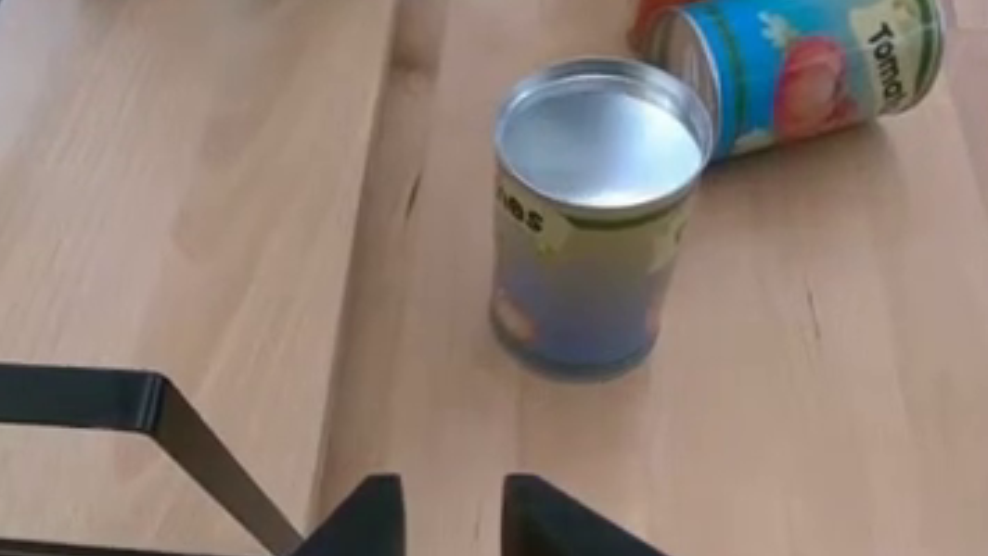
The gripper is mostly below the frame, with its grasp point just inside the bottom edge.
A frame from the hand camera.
How much lateral travel brings the tool tip in line with the blue-labelled can @ (800, 56)? Roughly is fine. Answer: right: 15 cm
How much does the wrist need to advance for the fingertips to be even with the blue-labelled can @ (800, 56)? Roughly is fine. Answer: 28 cm
Tell me the sideways offset of the upright silver-topped can @ (596, 215) relative to the end effector. Roughly is fine. Answer: right: 6 cm
